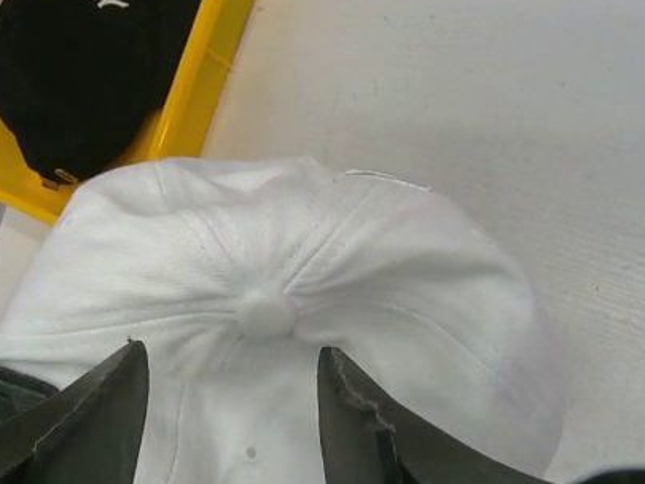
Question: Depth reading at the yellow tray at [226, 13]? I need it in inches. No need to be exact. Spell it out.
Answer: Twenty-one inches.

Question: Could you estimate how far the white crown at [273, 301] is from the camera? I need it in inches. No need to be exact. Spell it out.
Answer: Seven inches.

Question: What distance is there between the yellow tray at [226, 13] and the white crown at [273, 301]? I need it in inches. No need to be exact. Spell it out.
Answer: Sixteen inches.

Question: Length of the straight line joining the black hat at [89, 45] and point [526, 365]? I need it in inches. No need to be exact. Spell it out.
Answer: Nineteen inches.

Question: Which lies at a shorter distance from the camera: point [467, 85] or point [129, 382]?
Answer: Point [129, 382].

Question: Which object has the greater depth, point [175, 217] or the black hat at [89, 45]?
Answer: The black hat at [89, 45].

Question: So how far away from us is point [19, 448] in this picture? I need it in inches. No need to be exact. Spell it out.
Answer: Three inches.

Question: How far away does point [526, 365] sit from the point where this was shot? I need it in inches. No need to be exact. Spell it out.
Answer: Eight inches.

